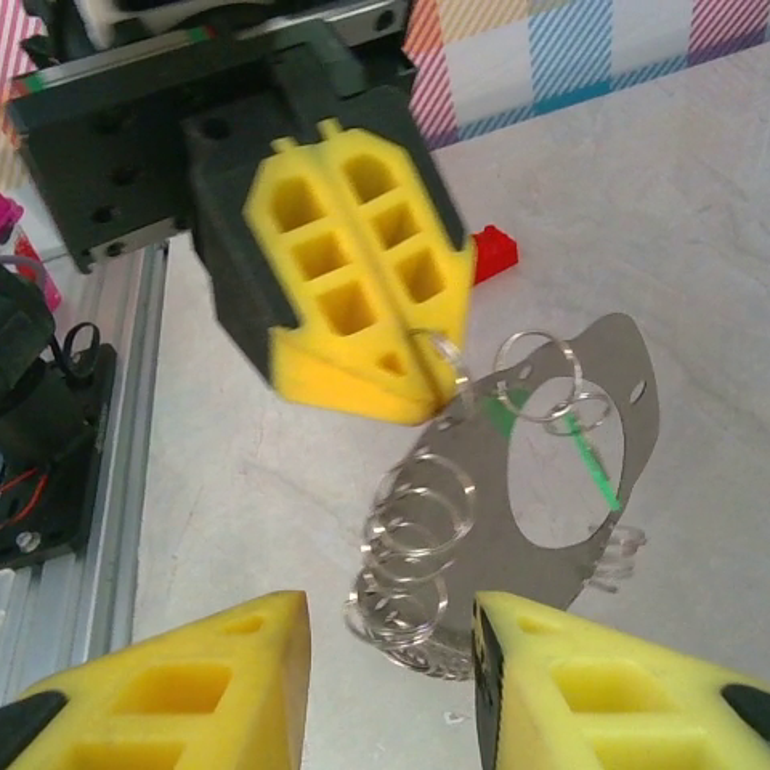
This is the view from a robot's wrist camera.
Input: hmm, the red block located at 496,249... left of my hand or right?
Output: right
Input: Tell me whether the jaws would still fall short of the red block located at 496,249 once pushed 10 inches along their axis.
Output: yes
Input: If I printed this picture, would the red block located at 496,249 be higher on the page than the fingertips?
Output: yes
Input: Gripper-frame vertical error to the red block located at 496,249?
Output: down by 1.7 inches
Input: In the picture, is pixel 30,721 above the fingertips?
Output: no
